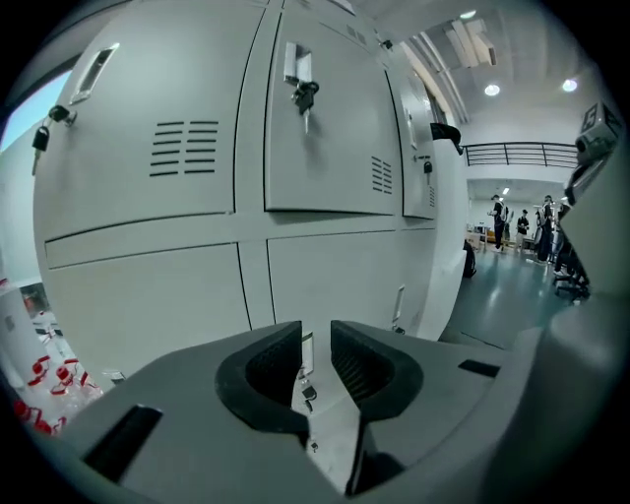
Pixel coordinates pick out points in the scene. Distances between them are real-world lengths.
The estimated distance from point 222,137 to point 354,124 is 20 centimeters.
Measured from the camera, point 320,278 is 22 centimeters away.
In camera coordinates, point 222,137 has a depth of 12 centimeters.
